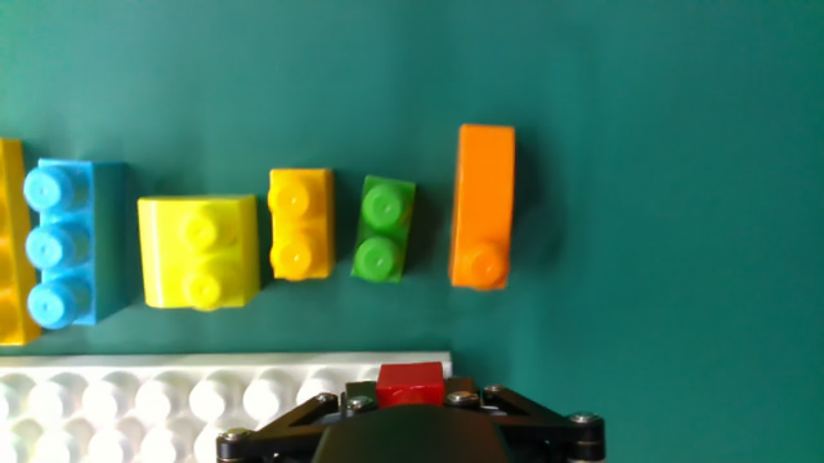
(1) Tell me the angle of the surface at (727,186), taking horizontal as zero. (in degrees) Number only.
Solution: 0
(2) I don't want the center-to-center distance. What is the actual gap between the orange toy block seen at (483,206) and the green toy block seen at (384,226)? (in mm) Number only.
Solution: 24
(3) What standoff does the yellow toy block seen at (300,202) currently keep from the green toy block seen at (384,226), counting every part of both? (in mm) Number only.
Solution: 12
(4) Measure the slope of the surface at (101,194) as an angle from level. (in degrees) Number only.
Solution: 87
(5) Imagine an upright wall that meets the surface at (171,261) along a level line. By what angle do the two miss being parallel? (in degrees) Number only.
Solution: 81
